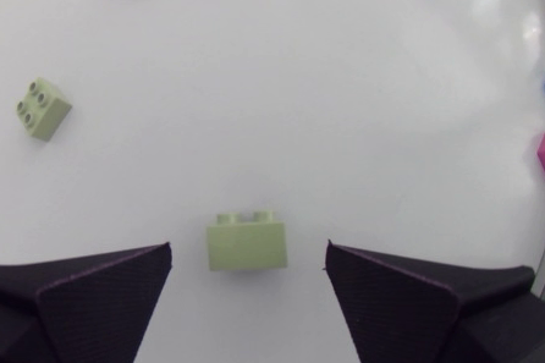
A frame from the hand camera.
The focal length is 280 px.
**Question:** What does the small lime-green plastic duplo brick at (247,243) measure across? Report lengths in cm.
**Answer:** 1.9

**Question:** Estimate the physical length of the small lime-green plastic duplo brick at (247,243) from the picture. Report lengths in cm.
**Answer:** 3.0

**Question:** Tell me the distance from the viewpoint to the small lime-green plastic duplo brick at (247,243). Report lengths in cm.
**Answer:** 10.5

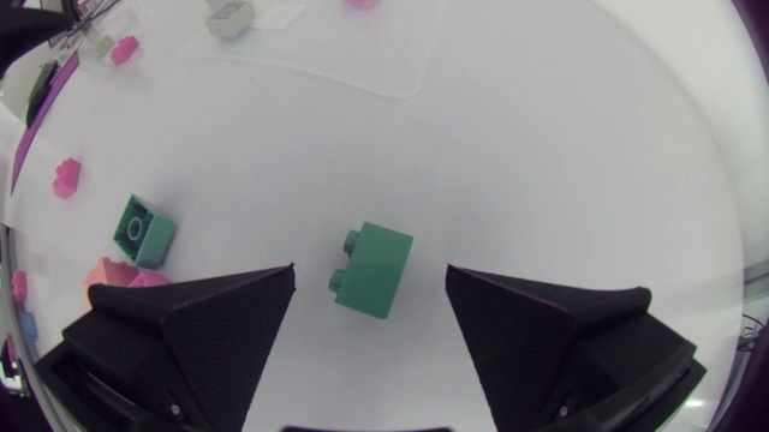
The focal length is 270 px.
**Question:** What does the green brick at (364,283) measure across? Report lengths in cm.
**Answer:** 1.9

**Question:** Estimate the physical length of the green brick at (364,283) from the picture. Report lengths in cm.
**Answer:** 3.1

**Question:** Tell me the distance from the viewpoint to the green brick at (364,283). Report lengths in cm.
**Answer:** 9.3

